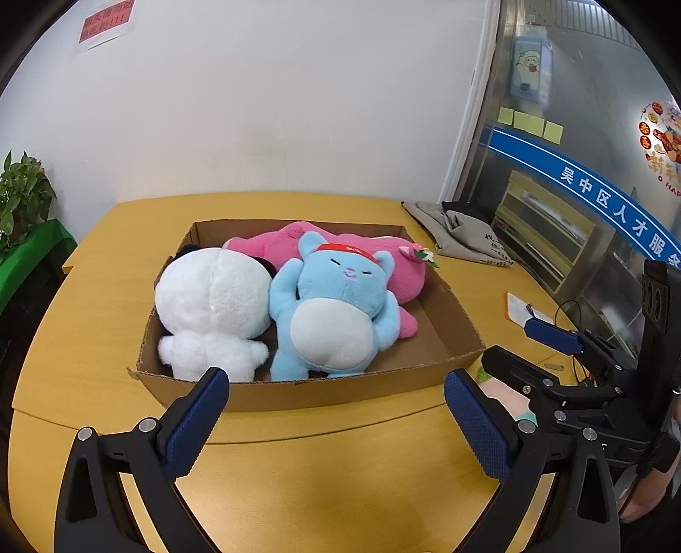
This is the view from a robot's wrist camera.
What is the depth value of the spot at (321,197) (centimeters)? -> Looks like 85.7 centimeters.
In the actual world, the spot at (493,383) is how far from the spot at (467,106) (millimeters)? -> They're about 1032 millimeters apart.
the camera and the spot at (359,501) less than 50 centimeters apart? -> yes
